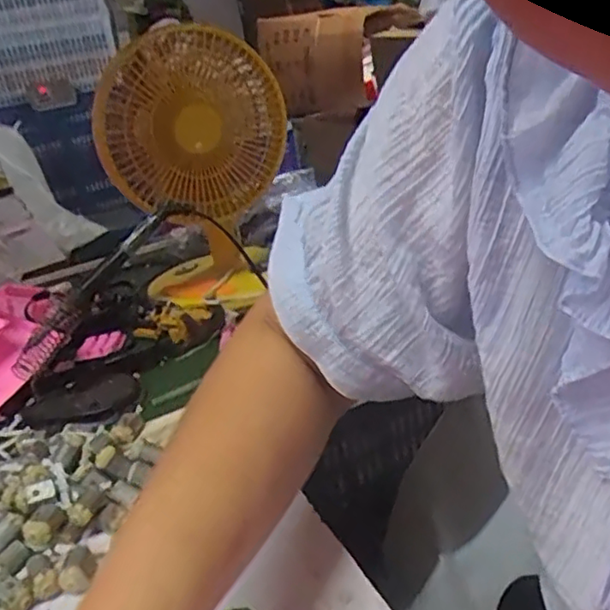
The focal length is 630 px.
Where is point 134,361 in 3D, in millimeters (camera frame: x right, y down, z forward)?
(-187, 63, 696)

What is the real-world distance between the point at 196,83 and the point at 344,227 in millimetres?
470

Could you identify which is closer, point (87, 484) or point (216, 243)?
point (87, 484)

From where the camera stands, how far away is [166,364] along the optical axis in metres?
0.682

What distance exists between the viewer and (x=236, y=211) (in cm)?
77.4

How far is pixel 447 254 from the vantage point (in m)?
0.282

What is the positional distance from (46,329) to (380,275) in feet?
1.307

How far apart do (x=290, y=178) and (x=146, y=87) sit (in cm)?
51.9

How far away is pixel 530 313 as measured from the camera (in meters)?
0.256

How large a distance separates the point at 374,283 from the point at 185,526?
5.76 inches

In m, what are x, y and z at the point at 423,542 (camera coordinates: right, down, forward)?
(0.172, 0.344, 0.917)

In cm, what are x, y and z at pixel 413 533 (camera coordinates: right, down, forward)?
(15.8, 33.3, 92.5)

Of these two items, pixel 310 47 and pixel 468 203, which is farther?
pixel 310 47

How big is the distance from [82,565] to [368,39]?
1.838 m

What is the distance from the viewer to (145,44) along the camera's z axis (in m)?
0.682

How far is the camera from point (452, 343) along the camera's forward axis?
0.995ft

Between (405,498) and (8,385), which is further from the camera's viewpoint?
(405,498)

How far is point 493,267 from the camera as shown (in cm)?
26.3

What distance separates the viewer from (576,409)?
0.844ft

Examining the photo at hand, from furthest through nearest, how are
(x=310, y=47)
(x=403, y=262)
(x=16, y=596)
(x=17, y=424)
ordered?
1. (x=310, y=47)
2. (x=17, y=424)
3. (x=16, y=596)
4. (x=403, y=262)

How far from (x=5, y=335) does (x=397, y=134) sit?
550 mm

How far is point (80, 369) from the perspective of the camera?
2.304 feet

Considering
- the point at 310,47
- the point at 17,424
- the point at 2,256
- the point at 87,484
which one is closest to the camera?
the point at 87,484
